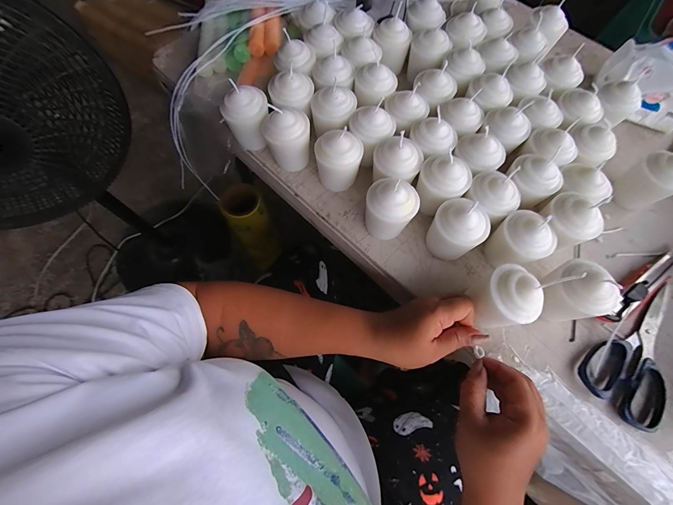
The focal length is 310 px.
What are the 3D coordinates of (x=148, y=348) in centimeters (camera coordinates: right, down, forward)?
(-14.6, 7.5, 23.8)

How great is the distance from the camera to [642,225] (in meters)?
0.41

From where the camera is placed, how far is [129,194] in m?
1.26

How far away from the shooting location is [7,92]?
45.5 centimetres

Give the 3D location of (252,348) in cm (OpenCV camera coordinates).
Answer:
(-8.9, 10.2, 32.4)

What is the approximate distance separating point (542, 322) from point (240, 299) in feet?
1.11

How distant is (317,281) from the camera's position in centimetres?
55.2

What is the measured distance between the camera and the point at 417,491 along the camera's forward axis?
38.1 cm

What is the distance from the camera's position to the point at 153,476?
16.3cm

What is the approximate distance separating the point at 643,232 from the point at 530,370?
0.26m

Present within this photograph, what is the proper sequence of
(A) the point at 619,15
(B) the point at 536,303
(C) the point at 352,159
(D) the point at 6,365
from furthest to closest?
(A) the point at 619,15 > (C) the point at 352,159 > (B) the point at 536,303 > (D) the point at 6,365

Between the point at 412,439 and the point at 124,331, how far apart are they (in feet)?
1.23

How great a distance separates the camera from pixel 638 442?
304 mm

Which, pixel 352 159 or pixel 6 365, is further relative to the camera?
pixel 352 159

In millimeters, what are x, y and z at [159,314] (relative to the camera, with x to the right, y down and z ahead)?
(-155, 55, 269)

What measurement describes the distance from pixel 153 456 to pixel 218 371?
71 mm

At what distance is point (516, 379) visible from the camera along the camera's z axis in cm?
27.4

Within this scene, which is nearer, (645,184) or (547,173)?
(547,173)

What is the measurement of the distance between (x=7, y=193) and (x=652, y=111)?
107.0cm

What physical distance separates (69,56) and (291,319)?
0.58m

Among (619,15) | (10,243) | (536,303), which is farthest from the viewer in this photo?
(10,243)

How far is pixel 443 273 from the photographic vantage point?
1.203 feet

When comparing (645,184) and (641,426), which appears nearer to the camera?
(641,426)
